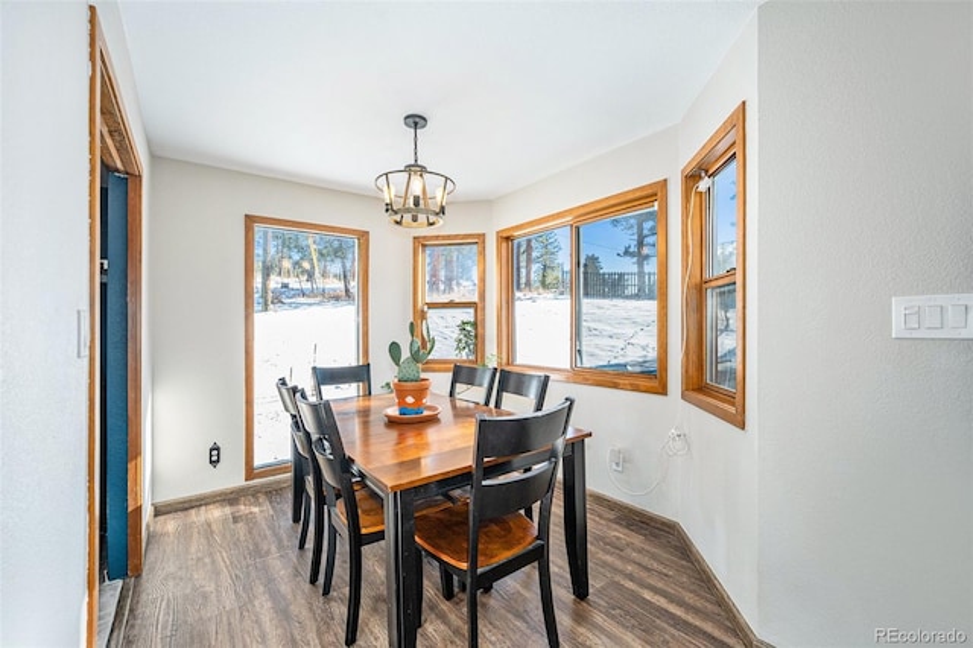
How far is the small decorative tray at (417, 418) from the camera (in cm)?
224.6
